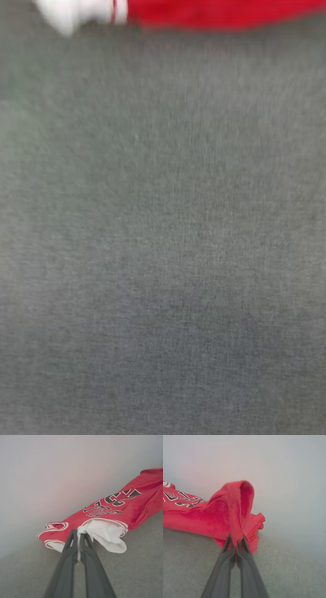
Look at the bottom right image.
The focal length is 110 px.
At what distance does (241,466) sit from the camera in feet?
1.053

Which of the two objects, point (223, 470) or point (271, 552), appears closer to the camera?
point (271, 552)

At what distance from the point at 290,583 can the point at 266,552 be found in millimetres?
62

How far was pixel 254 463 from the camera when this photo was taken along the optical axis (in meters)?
0.305

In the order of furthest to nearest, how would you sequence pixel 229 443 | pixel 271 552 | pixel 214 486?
pixel 214 486 > pixel 229 443 > pixel 271 552

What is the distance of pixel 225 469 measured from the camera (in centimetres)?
34.1

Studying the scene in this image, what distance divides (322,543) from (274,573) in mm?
282

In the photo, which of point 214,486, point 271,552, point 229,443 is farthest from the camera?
point 214,486

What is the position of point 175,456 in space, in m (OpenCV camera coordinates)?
(-0.243, -0.212, 0.369)

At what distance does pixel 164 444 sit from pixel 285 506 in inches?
18.01

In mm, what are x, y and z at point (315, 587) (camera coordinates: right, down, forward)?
(121, 121, 196)

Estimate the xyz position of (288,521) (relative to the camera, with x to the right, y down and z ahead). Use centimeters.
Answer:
(14.4, 1.7, 38.0)

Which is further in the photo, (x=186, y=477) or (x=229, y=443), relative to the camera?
(x=186, y=477)

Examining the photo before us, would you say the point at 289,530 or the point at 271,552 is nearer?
the point at 271,552

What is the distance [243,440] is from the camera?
0.279 m

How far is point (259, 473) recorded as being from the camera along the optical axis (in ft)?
1.039

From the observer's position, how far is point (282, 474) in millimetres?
299

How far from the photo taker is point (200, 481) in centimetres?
39.6

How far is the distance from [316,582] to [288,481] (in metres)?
0.233

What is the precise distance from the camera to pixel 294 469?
28.3 centimetres

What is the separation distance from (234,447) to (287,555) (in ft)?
0.956

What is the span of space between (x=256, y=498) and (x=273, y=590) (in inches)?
10.18

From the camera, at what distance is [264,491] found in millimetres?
346
